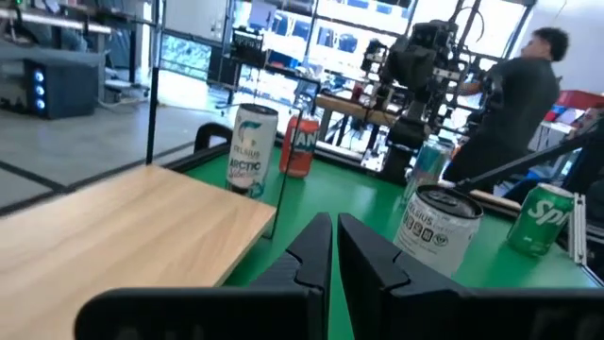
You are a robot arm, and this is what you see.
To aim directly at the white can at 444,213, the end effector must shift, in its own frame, down.
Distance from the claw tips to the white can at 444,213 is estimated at 0.166 m.
